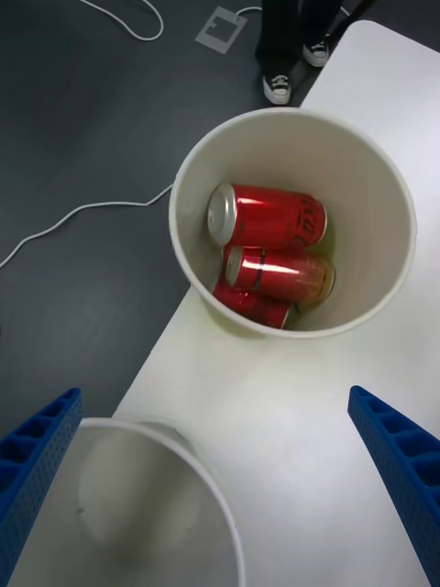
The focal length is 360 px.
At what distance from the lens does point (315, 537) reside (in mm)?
444

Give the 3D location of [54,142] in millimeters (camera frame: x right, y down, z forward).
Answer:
(-647, -603, 1408)

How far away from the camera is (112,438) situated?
440mm

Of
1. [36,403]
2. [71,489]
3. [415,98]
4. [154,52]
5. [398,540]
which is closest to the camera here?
[71,489]

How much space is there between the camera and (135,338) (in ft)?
4.12

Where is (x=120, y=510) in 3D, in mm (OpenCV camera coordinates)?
(-119, 260, 433)

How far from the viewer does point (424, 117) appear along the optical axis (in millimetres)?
615

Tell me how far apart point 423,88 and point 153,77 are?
3.986 feet

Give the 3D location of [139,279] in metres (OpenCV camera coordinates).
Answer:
(-0.285, -0.059, 1.302)

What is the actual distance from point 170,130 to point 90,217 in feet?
1.58

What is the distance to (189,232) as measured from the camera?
14.16 inches

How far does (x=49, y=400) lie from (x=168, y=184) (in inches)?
34.87

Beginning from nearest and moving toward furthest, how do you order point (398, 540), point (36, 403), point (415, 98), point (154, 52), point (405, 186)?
1. point (405, 186)
2. point (398, 540)
3. point (415, 98)
4. point (36, 403)
5. point (154, 52)

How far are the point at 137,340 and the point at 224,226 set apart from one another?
3.149 ft

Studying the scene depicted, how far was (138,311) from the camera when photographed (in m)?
1.28

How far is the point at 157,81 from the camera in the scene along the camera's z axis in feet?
4.93

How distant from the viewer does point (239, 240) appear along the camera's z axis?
37.4cm

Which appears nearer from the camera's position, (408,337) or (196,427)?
(196,427)

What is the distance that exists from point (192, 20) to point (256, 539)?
6.285ft

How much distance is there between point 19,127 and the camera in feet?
4.63

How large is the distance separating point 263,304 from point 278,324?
0.100ft

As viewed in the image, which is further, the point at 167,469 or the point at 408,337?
the point at 408,337

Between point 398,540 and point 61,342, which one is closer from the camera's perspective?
point 398,540
